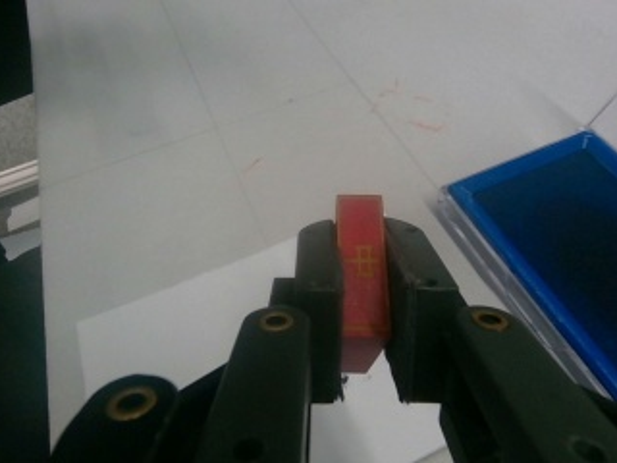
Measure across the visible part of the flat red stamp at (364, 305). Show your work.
Physical size ≈ 4.3 cm
Edges: (359, 194), (367, 370)
Size in the image = sqrt((367 - 359)^2 + (370 - 194)^2) = 176 px
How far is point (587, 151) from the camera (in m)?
0.203
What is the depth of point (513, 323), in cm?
7.0
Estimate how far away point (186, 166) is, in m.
0.239
